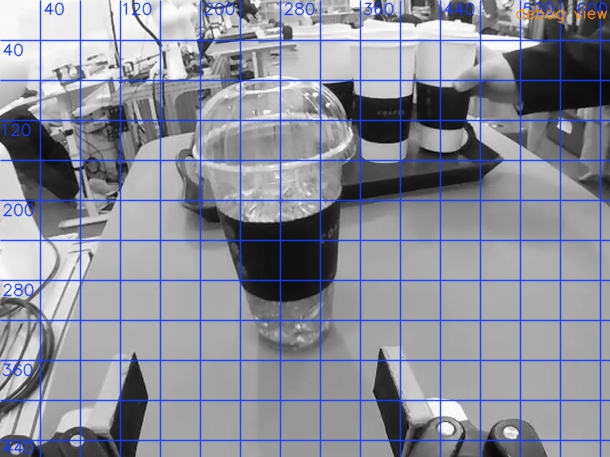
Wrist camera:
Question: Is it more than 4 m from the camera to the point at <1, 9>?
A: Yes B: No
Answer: B

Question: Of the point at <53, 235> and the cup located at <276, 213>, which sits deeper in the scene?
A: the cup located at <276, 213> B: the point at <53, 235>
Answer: B

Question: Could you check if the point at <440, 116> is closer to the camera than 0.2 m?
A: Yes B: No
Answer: B

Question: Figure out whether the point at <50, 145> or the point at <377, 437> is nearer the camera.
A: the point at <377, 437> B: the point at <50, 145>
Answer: A

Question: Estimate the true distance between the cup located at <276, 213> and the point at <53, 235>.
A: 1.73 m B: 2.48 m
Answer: B

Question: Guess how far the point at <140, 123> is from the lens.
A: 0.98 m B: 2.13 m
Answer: B

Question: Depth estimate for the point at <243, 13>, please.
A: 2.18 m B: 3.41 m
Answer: A

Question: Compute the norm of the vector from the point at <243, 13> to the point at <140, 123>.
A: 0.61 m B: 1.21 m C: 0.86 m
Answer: C

